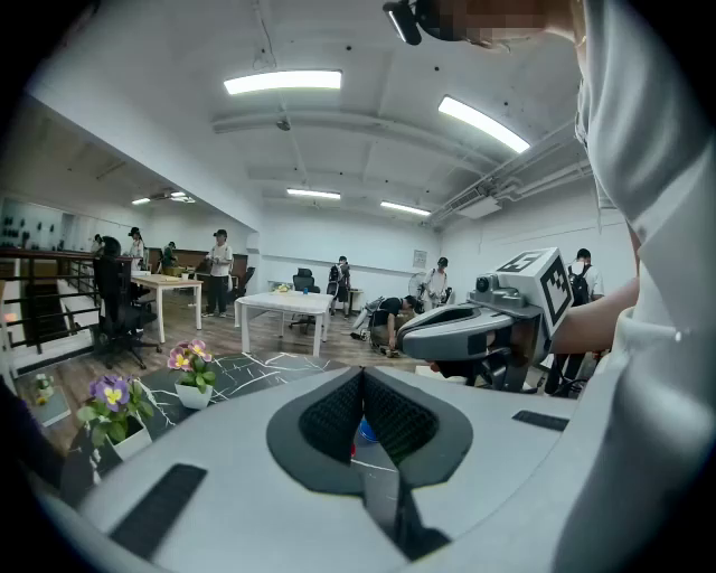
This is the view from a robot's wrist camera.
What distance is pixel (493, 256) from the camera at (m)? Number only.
3.00
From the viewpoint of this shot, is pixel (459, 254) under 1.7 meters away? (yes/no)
No
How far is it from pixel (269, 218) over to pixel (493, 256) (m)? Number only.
5.87
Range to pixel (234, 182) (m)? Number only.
2.80
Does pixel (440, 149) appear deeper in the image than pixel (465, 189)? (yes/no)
No
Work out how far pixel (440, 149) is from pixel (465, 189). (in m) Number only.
1.12
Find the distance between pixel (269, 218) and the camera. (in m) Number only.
4.48
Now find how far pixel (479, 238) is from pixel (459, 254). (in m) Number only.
0.75
